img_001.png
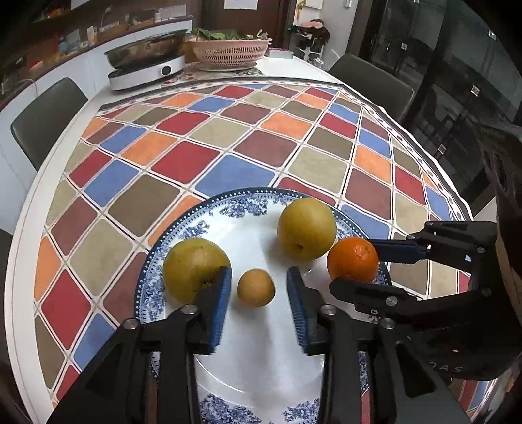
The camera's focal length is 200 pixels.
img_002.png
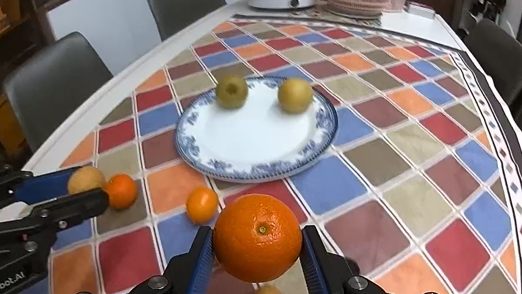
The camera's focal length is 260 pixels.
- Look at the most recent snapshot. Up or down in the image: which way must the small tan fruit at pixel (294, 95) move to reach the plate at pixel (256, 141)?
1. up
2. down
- 2
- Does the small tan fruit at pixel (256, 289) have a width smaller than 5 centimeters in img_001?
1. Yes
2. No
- 1
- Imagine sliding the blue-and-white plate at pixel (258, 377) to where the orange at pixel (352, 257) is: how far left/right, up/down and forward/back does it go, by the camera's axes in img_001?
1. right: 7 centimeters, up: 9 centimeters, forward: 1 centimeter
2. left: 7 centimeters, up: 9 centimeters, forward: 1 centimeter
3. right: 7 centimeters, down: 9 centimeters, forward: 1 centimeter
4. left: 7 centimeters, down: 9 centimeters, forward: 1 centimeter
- 1
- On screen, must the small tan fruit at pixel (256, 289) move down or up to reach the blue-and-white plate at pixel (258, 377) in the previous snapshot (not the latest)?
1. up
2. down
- 2
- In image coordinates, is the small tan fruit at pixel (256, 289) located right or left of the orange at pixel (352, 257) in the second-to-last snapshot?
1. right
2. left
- 2
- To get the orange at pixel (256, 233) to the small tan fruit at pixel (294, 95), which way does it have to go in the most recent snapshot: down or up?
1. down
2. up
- 2
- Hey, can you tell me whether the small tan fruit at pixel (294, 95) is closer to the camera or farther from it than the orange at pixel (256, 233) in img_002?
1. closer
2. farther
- 2
